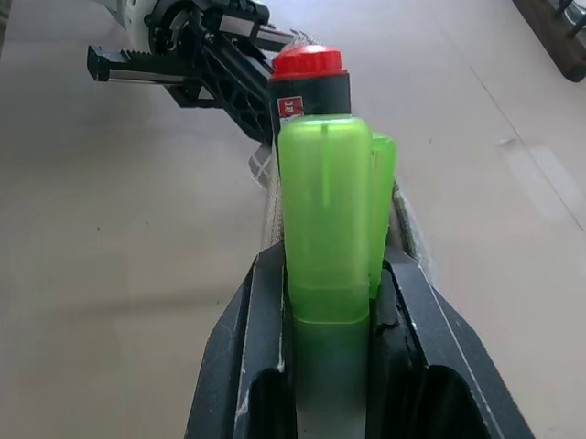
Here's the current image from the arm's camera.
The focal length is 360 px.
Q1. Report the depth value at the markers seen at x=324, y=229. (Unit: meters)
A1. 0.062 m

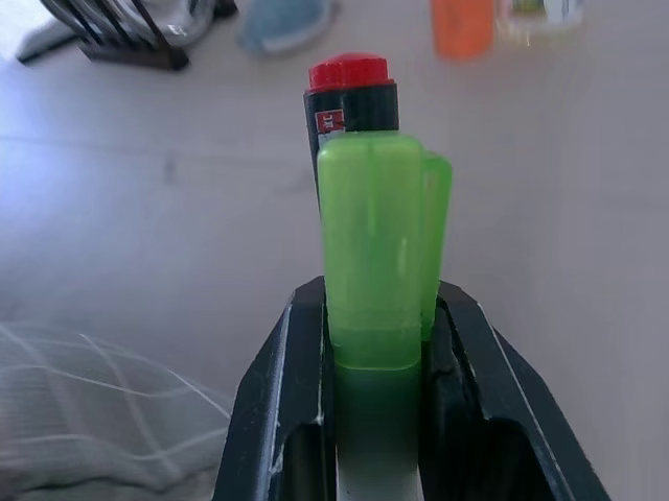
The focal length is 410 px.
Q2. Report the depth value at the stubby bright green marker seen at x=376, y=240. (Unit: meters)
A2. 0.060 m

